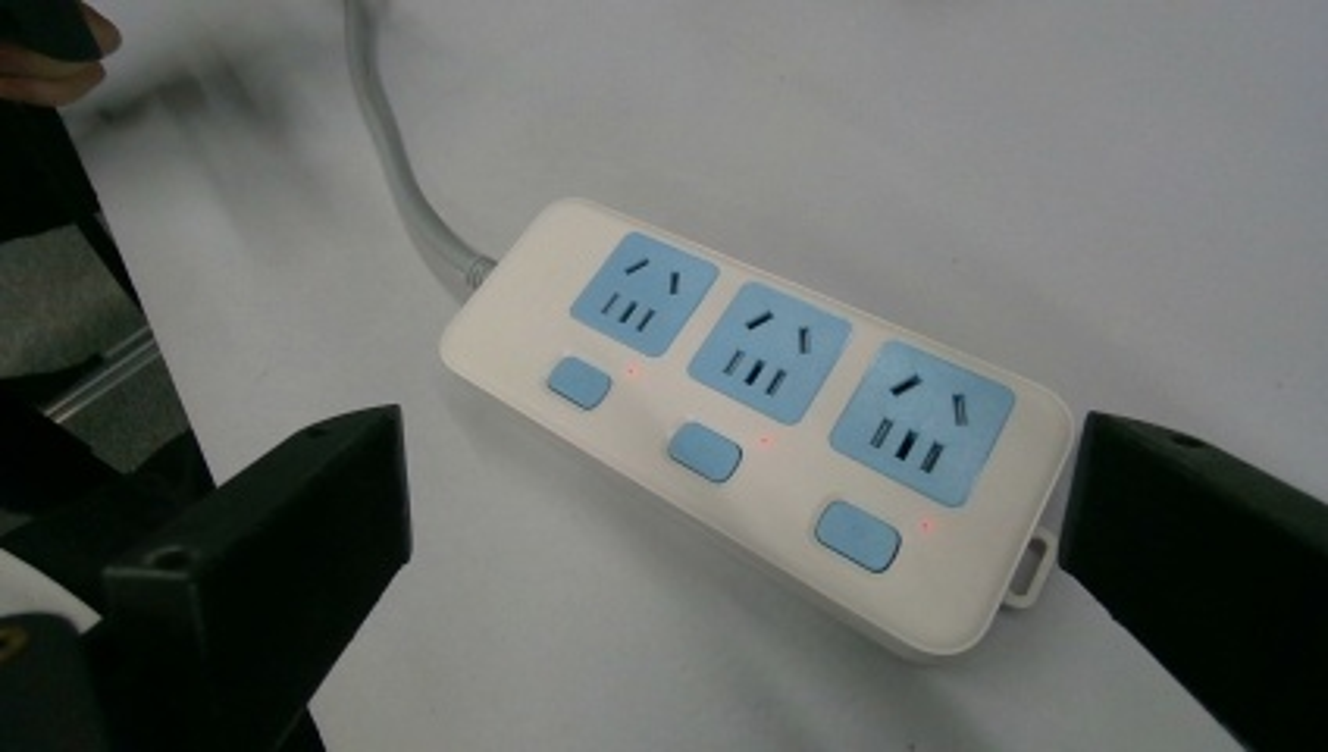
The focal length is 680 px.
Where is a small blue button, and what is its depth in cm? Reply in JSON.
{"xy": [703, 449], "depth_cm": 17.3}
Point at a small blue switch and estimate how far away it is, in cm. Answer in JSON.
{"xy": [577, 380], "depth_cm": 19.1}
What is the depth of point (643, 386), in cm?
18.5
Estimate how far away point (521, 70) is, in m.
0.30
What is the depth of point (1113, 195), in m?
0.21
